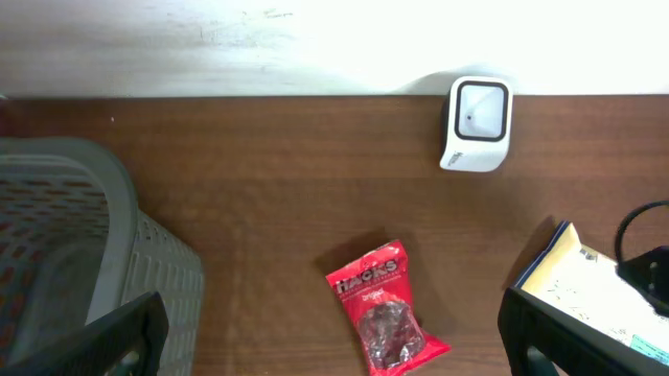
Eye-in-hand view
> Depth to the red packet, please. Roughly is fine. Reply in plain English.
The camera is separated from the red packet by 0.46 m.
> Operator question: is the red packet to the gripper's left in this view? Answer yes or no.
no
